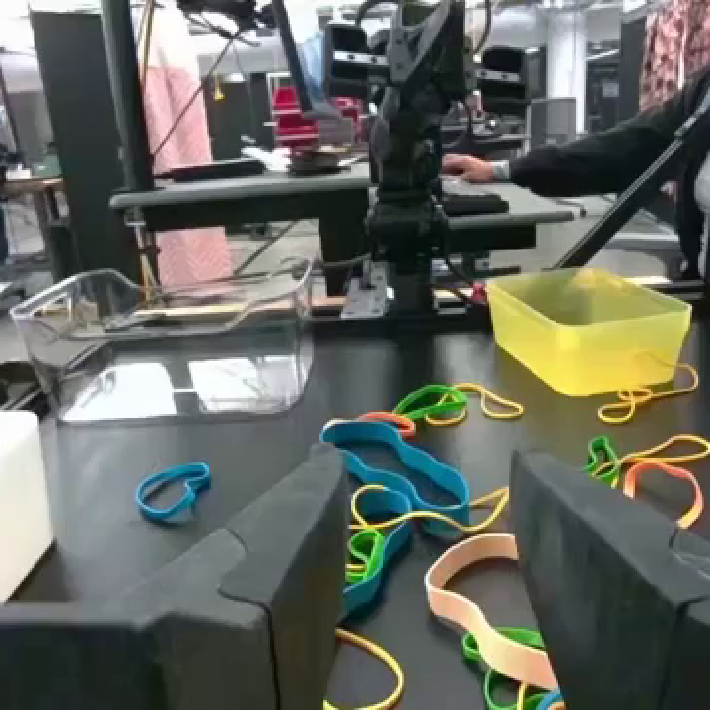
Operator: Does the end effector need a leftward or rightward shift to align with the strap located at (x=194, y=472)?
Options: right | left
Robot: left
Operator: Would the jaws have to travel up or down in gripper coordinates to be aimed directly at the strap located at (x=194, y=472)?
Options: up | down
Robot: down
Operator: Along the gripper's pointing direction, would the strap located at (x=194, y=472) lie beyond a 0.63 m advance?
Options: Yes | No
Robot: No
